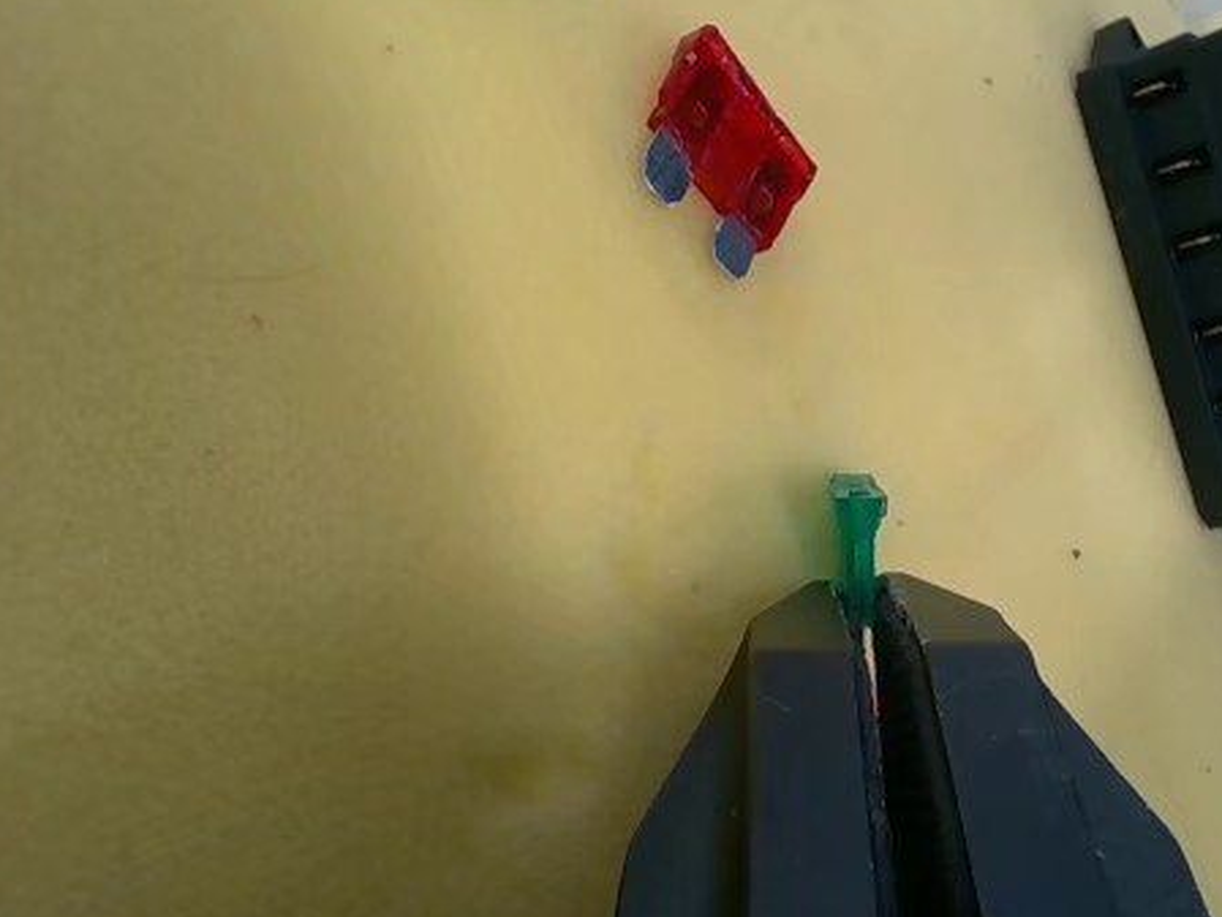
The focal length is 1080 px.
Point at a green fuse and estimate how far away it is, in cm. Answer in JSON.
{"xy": [855, 537], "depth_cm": 10.4}
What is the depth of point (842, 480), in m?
0.111
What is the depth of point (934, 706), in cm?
7.3
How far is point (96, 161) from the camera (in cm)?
6.3
